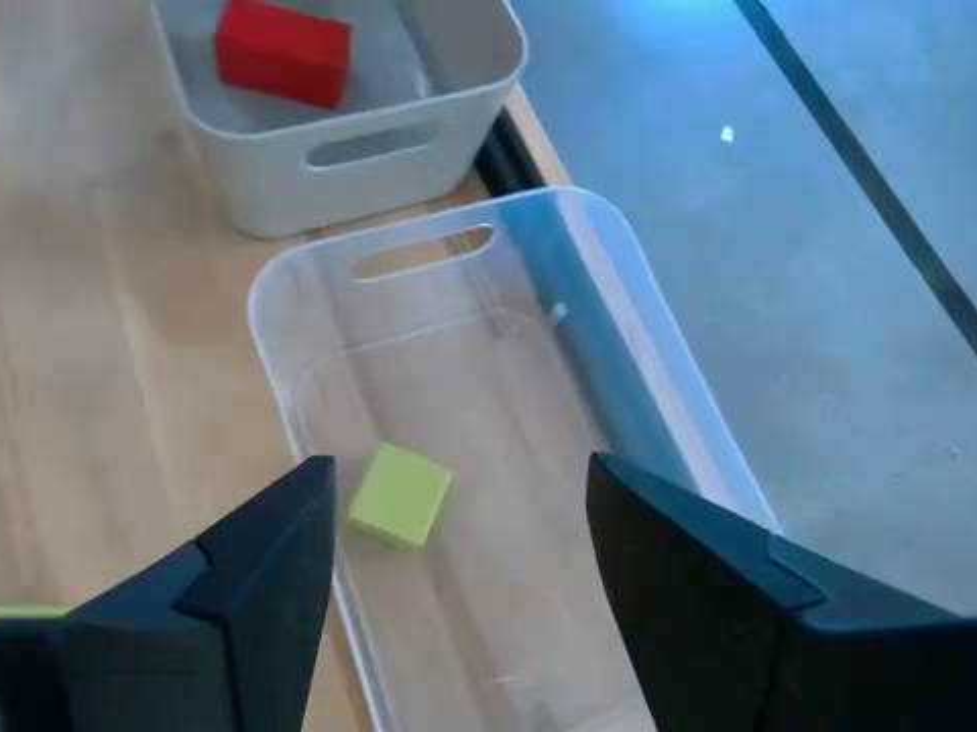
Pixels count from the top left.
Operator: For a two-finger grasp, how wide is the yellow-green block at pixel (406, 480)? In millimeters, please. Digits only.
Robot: 31
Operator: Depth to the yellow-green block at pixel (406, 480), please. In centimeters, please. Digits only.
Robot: 25.7
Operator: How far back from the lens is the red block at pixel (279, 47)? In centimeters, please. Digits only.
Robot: 31.8
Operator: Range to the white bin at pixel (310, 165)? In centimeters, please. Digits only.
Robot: 26.4
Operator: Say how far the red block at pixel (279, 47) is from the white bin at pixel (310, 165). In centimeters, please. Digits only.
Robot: 9.4
